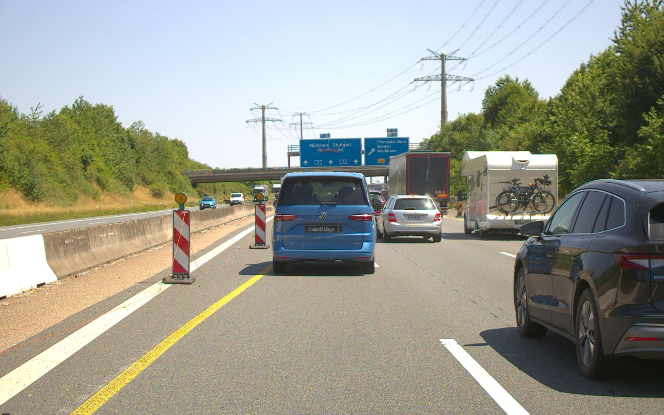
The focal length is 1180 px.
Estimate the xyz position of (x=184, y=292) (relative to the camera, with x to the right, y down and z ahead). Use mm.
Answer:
(-2130, 1297, 17396)

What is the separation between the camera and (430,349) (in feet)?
37.4

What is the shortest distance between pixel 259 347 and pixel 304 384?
6.91ft

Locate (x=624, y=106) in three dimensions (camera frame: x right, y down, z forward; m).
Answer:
(16.77, -5.49, 67.56)

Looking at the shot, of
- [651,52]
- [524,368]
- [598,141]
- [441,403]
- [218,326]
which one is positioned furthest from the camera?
[598,141]

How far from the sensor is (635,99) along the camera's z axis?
228 feet

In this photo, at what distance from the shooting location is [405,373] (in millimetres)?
9895

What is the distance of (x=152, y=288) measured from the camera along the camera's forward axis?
708 inches

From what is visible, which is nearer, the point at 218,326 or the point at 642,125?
the point at 218,326

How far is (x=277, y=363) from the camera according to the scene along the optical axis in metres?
10.4

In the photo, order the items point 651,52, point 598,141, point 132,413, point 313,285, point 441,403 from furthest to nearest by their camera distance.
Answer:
point 598,141 → point 651,52 → point 313,285 → point 441,403 → point 132,413

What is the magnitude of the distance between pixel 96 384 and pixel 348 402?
2.12 metres

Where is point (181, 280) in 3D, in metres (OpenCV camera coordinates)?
(-2.41, 1.25, 19.23)

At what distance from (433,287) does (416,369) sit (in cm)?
862

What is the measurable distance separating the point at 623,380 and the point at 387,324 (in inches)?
191

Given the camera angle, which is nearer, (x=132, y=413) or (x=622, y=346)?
(x=132, y=413)

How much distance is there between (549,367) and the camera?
10213 mm

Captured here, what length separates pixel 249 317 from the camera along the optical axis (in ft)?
45.9

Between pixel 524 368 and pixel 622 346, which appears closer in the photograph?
pixel 622 346

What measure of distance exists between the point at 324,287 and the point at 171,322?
5426mm

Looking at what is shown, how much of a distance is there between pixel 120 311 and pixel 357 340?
156 inches

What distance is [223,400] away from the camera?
338 inches

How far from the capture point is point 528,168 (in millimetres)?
37388
